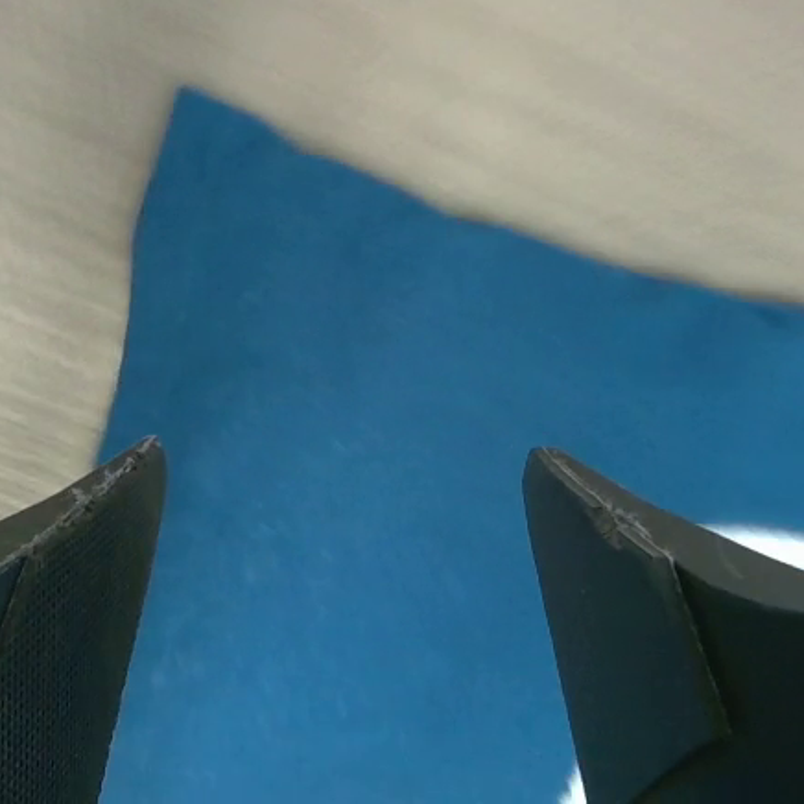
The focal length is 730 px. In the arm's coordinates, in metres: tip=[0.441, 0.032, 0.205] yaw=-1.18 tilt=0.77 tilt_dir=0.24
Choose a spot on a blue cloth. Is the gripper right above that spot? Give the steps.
Blue cloth: at (351, 360)
Spot straight below the gripper: (294, 357)
Error right in the image ≈ 0.027 m
Error up in the image ≈ -0.001 m
Image right, in the arm's axes = (cos(yaw), sin(yaw)) = (cos(-1.18), sin(-1.18)) = (0.381, -0.925)
Image up, in the arm's axes = (-sin(yaw), cos(yaw)) = (0.925, 0.381)
Move = error right * image right + error up * image up = 0.027 * (0.381, -0.925) + (-0.001) * (0.925, 0.381) = (0.009, -0.025) m
Target = tip + move = (0.441, 0.032) + (0.009, -0.025) = (0.450, 0.007) m
Length of the move = sqrt(0.009^2 + (-0.025)^2) = 0.027 m
Lined up (within 0.02 m)? 0.027 >= 0.02, so no
